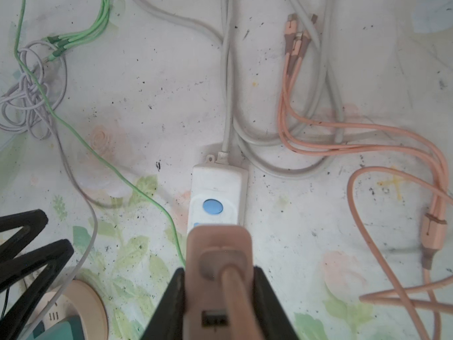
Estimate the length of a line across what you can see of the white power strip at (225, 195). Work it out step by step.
Physical size ≈ 5.2 cm
Edges: (191, 193), (245, 197)
Size in the image = √((245 - 191)² + (197 - 193)²) = 54 px
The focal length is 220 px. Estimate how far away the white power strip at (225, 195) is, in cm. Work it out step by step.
Depth = focal length · physical size / size in the image = 220 · 5.2 / 54 = 21.2 cm
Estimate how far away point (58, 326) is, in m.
0.242
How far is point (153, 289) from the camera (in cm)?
26.2
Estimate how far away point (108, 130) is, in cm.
29.0
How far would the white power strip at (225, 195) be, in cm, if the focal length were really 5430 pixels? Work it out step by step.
Depth = focal length · physical size / size in the image = 5430 · 5.2 / 54 = 522.9 cm
